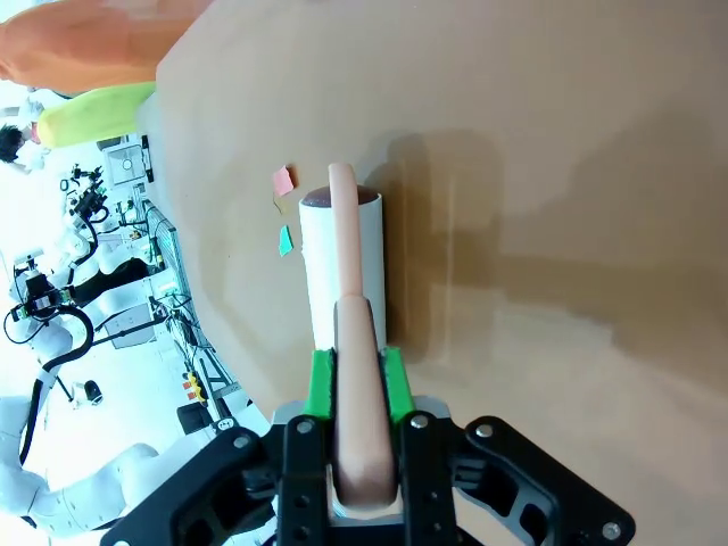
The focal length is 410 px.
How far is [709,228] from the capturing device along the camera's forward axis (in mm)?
98

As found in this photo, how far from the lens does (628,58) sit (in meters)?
0.10

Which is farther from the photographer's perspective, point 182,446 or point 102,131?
point 102,131

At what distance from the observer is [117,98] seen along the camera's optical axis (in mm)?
2206

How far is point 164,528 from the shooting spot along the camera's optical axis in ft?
0.26

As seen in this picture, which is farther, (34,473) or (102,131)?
(102,131)

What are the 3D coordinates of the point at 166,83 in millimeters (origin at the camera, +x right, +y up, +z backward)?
(-371, 371, -657)

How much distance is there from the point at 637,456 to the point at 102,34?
6.780 ft

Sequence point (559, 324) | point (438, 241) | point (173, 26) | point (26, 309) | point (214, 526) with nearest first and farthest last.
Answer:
point (214, 526), point (559, 324), point (438, 241), point (26, 309), point (173, 26)

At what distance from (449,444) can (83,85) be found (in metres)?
2.17

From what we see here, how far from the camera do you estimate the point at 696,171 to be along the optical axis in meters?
0.10

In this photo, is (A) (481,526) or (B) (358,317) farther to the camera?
(A) (481,526)

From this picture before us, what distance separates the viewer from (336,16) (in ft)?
0.73

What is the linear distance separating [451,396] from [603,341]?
10.8 cm

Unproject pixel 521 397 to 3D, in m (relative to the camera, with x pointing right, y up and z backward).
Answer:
(0.076, -0.056, -0.186)

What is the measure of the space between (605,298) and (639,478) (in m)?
0.08

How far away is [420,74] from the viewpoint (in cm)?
18.4

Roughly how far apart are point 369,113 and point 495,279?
0.390 ft

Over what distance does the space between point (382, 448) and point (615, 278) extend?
10.1cm

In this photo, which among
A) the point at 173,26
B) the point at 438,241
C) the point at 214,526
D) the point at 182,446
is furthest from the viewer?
the point at 173,26

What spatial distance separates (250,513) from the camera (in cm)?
10.3

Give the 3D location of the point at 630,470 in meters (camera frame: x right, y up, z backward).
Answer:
(0.114, -0.081, -0.139)

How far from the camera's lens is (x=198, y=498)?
3.47 inches
